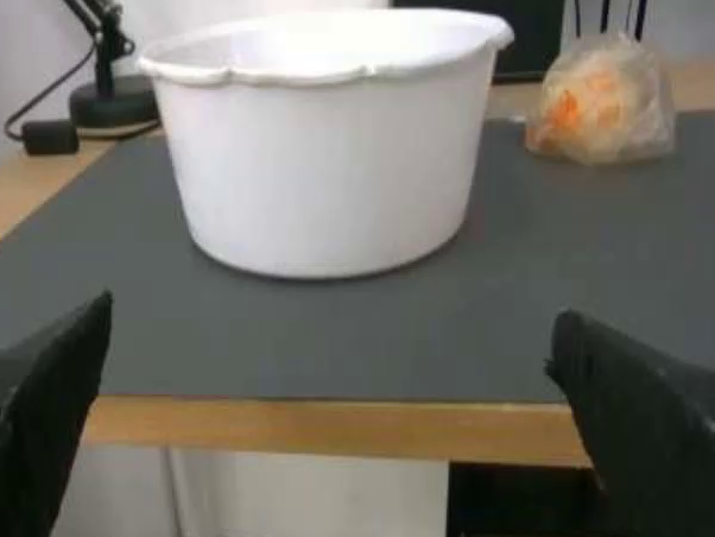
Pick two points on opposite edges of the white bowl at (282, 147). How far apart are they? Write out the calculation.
Real size ≈ 18.2 cm
Endpoints: (171, 154), (479, 136)
Apparent size = sqrt((479 - 171)^2 + (154 - 136)^2) = 309 px
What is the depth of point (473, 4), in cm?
67.5
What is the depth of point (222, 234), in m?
0.342
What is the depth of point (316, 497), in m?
1.105
